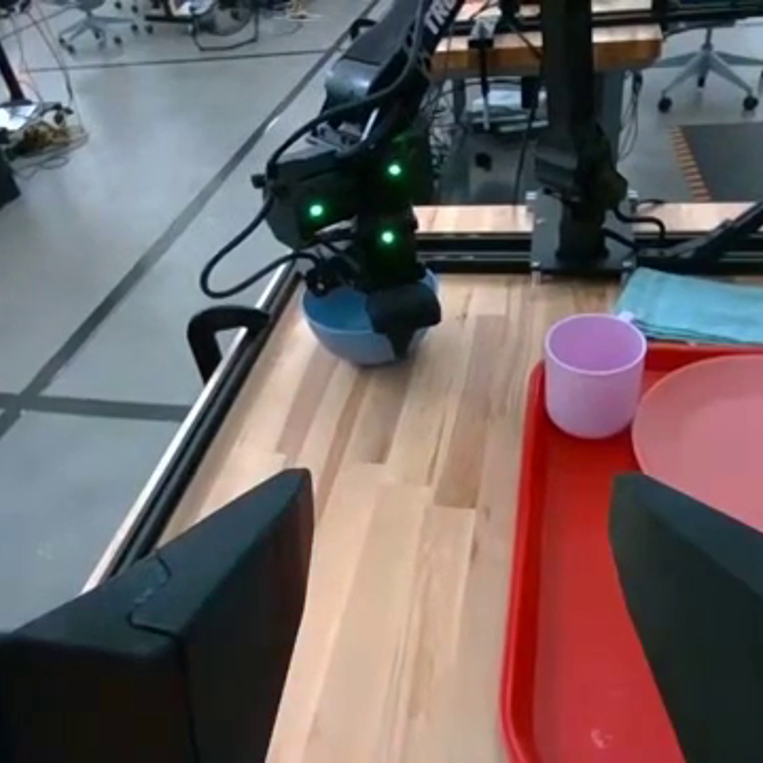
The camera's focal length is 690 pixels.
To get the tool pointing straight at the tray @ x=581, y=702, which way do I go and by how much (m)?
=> Just 0.107 m to the right and 0.308 m down.
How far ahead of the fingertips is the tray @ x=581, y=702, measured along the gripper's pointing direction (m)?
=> 0.270 m from the fingertips.
